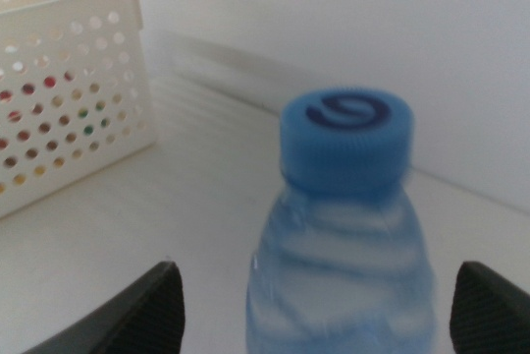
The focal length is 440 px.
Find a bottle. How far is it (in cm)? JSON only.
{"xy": [339, 295], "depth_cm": 26.6}
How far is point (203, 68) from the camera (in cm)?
51.9
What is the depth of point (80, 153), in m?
0.373
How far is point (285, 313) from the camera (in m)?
0.256
